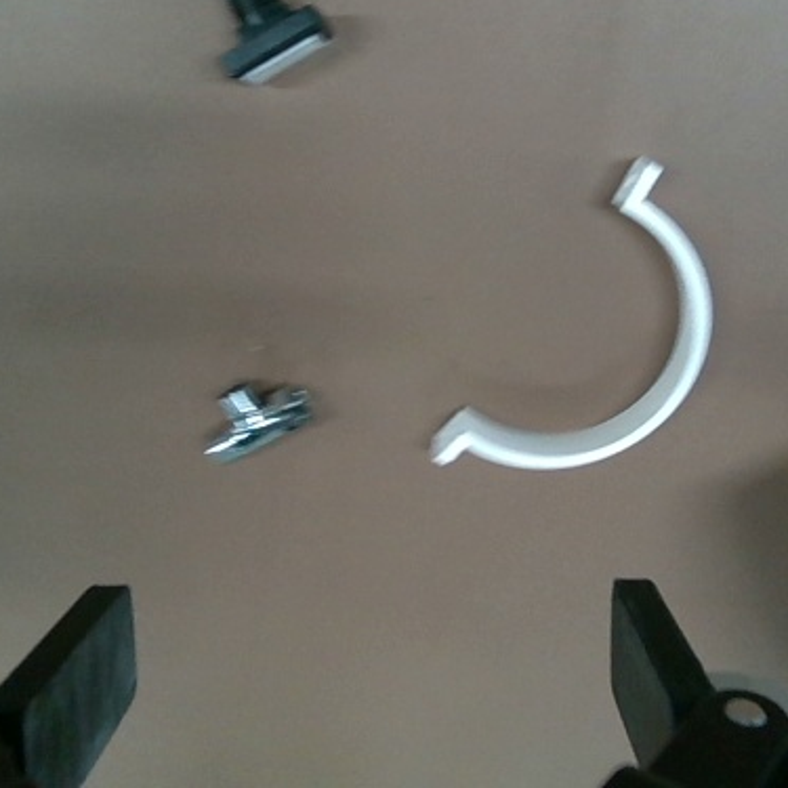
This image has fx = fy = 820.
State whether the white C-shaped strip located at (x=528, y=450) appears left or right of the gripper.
Right!

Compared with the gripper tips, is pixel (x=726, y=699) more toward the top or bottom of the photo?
Pixel (x=726, y=699) is nearer the bottom of the photo than the gripper tips.

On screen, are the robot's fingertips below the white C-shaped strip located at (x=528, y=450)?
Yes.

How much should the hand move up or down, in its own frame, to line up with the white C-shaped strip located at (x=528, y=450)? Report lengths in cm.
The gripper should go 5.1 centimetres down.

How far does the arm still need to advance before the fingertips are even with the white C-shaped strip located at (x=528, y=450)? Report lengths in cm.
28.7 centimetres ahead.

